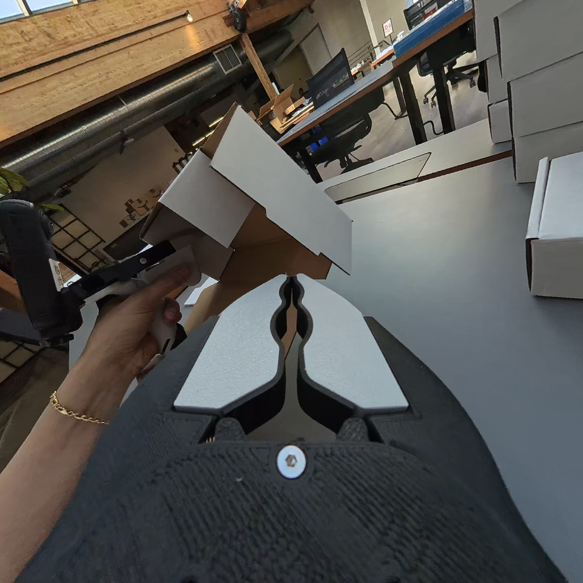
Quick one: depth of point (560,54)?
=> Around 188 mm.
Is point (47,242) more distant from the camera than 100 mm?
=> yes
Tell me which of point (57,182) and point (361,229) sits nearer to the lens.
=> Point (361,229) is nearer.
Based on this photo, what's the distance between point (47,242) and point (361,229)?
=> 379 mm
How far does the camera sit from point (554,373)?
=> Its depth is about 146 mm.
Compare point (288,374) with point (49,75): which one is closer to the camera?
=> point (288,374)
